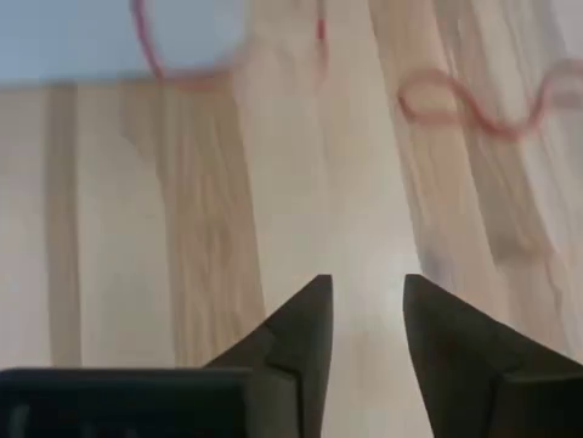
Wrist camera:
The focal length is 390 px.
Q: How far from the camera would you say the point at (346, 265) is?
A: 21.4 cm
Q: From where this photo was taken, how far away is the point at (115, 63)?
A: 23.5 cm
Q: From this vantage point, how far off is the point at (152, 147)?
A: 22.8 cm
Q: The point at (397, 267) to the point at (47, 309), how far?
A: 18.0 cm
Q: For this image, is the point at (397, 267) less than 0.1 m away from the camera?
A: nope
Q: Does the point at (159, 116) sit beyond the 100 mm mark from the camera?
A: yep
